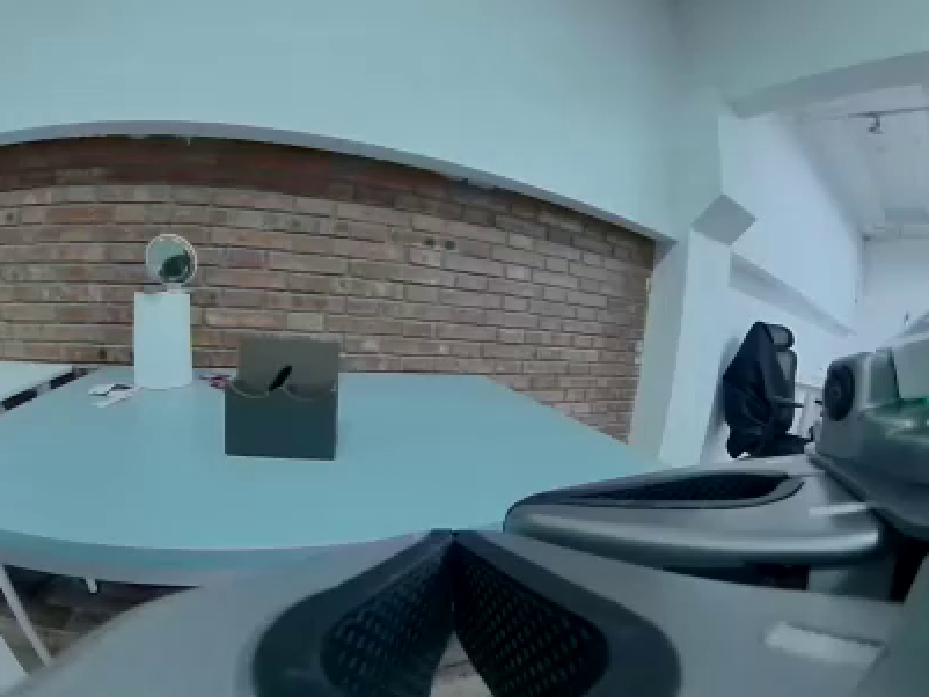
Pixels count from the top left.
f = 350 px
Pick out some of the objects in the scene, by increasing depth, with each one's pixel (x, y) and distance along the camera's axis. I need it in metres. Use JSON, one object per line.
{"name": "dark green box", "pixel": [281, 401], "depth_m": 0.442}
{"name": "white cylinder", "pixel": [163, 343], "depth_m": 0.643}
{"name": "round mirror", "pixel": [170, 258], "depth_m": 0.701}

